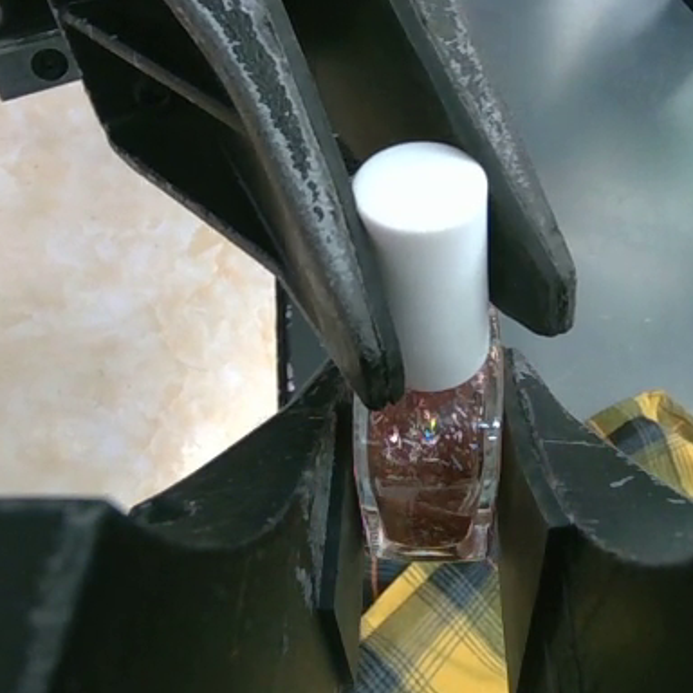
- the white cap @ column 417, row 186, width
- 1.2 centimeters
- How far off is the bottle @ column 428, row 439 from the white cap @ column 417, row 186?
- 4.0 centimeters
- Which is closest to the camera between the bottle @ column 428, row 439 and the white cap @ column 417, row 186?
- The white cap
